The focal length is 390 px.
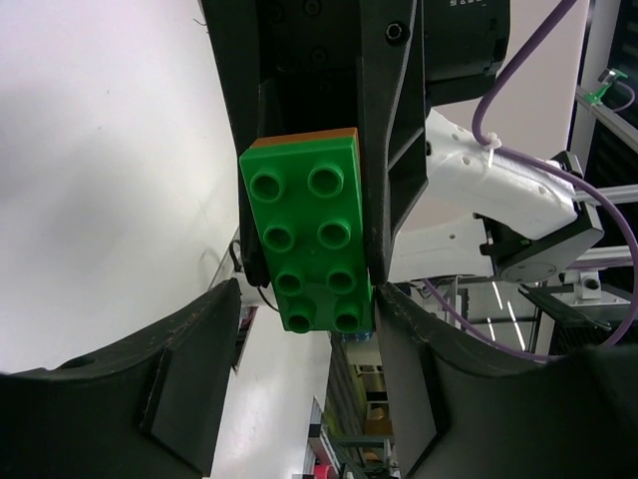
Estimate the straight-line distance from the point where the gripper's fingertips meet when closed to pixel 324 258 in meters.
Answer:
0.035

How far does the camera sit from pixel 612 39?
133.95 inches

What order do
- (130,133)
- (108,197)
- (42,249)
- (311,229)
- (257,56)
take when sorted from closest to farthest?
1. (311,229)
2. (257,56)
3. (42,249)
4. (108,197)
5. (130,133)

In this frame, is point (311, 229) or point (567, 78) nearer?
point (311, 229)

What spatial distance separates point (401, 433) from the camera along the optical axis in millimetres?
101

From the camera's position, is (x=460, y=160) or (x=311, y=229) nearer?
(x=311, y=229)

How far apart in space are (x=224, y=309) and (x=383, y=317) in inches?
2.01

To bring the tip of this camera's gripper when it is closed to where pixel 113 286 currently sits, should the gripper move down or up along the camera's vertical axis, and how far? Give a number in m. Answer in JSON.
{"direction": "down", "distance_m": 0.024}

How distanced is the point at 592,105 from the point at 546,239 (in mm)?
1318

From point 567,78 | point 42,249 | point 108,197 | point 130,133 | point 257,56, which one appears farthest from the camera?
point 567,78

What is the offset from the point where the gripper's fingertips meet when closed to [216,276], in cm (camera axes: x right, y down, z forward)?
(-13.9, 3.2, 38.7)

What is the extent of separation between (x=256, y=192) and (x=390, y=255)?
48 millimetres

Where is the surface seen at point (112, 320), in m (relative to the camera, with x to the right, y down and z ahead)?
(-0.187, 0.072, 0.344)

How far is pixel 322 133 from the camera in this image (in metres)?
0.116

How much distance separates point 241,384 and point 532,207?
445 millimetres

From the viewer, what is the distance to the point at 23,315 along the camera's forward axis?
0.267m

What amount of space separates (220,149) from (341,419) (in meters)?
4.440

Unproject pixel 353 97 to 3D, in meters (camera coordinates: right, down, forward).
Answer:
(0.013, -0.060, 0.165)

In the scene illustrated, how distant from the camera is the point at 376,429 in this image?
18.568 feet

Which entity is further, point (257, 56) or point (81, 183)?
point (81, 183)

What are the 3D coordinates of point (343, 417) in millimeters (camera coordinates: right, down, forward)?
(240, 2079, 4555)

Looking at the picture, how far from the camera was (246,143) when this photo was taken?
5.21 inches

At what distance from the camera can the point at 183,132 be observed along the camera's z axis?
493 millimetres

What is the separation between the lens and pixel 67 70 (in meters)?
0.323

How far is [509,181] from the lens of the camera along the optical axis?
0.329 m

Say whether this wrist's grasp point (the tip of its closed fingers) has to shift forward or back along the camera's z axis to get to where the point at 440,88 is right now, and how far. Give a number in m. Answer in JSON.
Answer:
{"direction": "forward", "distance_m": 0.092}

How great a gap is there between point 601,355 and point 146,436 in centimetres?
7.2
